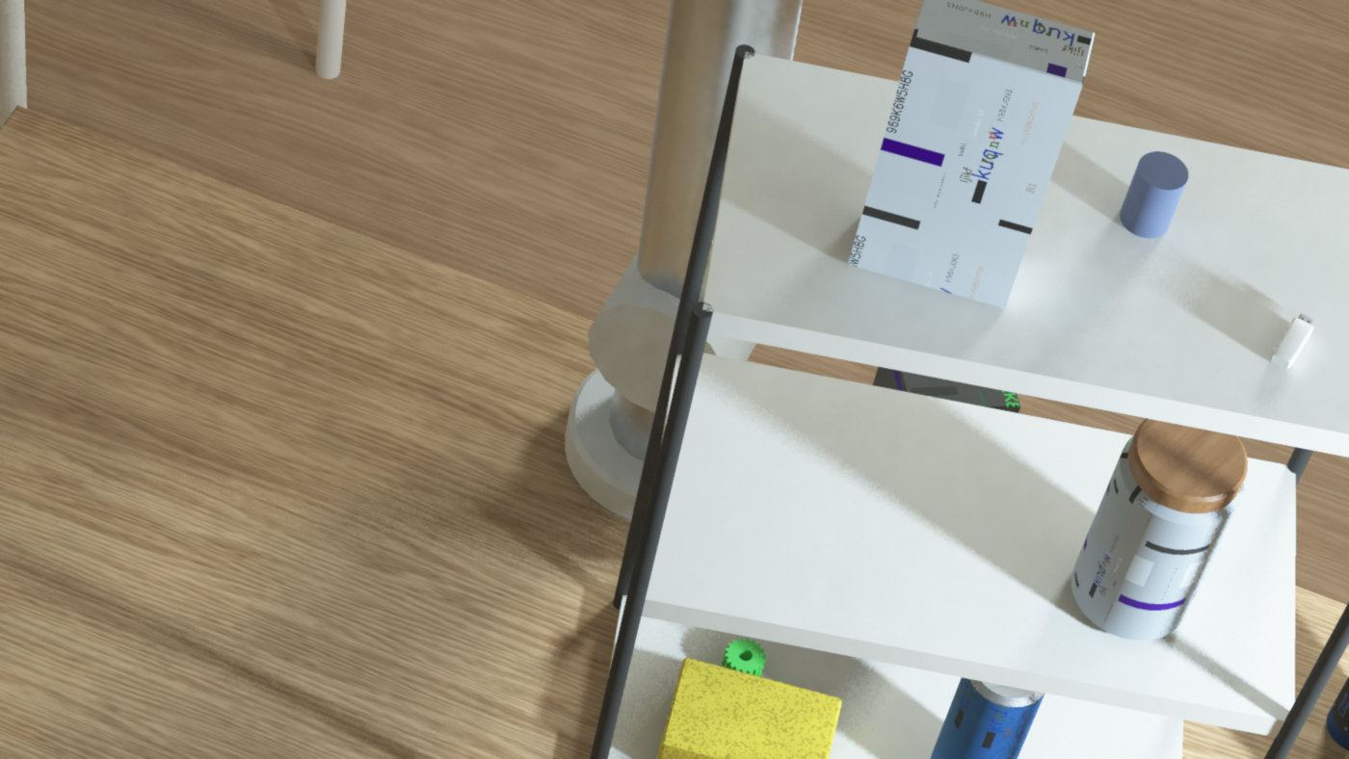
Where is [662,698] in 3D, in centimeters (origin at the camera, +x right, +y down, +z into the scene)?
(-0.8, 21.3, 211.0)

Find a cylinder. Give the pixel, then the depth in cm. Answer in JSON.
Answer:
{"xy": [1153, 195], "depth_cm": 168.4}

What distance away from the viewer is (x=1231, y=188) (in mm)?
1742

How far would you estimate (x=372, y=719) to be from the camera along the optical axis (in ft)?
6.852

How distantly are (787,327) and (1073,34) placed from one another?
0.215 metres

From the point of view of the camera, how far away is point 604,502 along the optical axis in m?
2.215

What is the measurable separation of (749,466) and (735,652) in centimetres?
24.5

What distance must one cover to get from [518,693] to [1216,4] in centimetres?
205.0

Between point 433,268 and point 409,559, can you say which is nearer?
point 409,559

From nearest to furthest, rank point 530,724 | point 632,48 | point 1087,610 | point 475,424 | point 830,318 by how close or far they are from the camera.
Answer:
point 830,318 < point 1087,610 < point 530,724 < point 475,424 < point 632,48

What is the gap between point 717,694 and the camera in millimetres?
2073

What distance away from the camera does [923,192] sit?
1.612 m

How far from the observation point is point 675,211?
6.612 feet

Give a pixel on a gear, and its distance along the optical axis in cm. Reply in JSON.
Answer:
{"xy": [745, 657], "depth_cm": 212.6}

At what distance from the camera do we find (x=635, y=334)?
2.090m

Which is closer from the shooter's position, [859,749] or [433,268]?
[859,749]

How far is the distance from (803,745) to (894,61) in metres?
1.813

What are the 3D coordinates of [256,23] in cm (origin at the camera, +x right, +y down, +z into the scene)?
(-48.1, -41.0, 364.4)

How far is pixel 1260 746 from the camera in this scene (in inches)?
85.65
